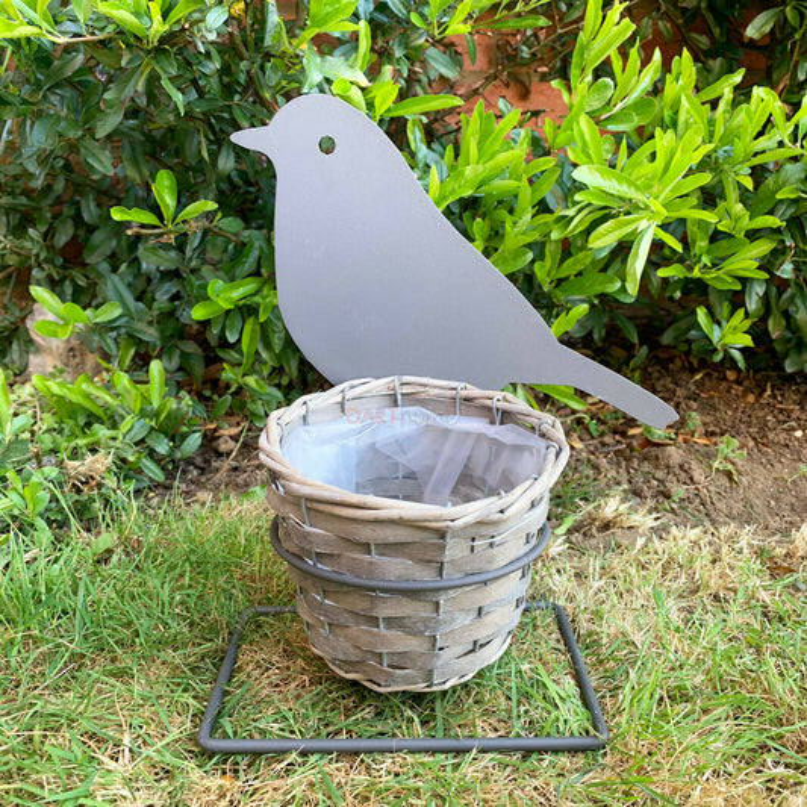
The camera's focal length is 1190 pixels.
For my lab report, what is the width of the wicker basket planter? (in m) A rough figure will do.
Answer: roughly 0.19 m
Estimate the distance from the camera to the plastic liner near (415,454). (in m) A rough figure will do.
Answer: roughly 0.85 m
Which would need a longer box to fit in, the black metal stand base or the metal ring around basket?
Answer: the black metal stand base
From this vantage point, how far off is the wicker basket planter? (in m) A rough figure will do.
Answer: roughly 0.69 m
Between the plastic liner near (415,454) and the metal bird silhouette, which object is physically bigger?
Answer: the metal bird silhouette
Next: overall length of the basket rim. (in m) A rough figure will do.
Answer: roughly 0.18 m
